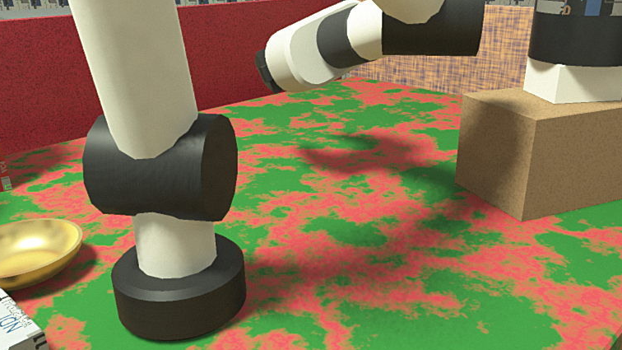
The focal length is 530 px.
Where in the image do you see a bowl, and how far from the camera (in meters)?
(16,253), 0.404 meters

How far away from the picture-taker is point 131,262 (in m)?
0.331

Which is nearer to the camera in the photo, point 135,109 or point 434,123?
point 135,109

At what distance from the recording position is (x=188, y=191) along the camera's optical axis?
28.0 cm

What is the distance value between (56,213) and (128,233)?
3.42 inches

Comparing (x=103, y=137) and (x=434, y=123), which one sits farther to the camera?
(x=434, y=123)

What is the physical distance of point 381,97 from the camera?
0.856m

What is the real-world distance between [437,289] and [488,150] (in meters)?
0.168

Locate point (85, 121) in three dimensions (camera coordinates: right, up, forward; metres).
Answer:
(-0.312, 0.074, 0.737)

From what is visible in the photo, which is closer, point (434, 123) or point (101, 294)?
point (101, 294)

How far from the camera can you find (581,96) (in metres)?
0.452

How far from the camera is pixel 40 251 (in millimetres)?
407

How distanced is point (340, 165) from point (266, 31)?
42.1cm

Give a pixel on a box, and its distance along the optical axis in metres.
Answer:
[574, 82], 0.447 metres

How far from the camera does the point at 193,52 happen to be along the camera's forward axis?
82.5cm

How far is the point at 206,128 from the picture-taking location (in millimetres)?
285

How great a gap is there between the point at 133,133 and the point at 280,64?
0.720 feet

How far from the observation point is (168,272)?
312mm

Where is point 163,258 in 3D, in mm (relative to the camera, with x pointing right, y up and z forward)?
(-86, -48, 309)
